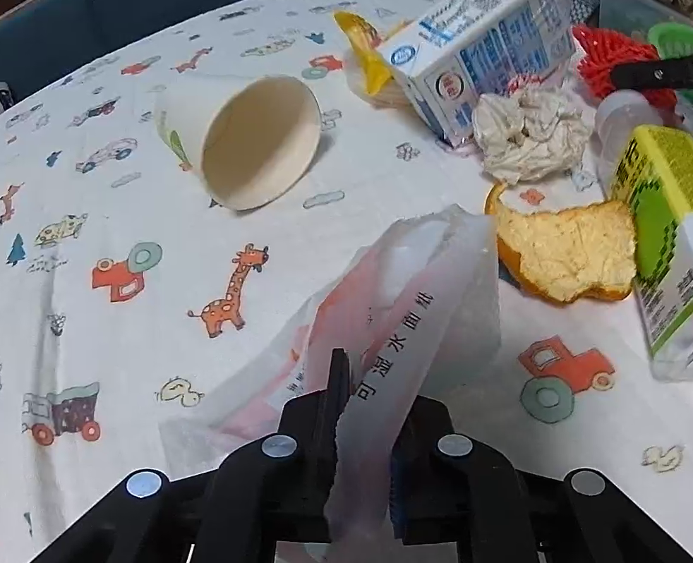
distance from camera to the white cartoon-print cloth seen at (x=8, y=339): 19.7 cm
distance from camera to the crumpled tissue seen at (x=530, y=135): 19.9 cm
distance from camera to the milk carton seen at (x=480, y=50): 19.3 cm
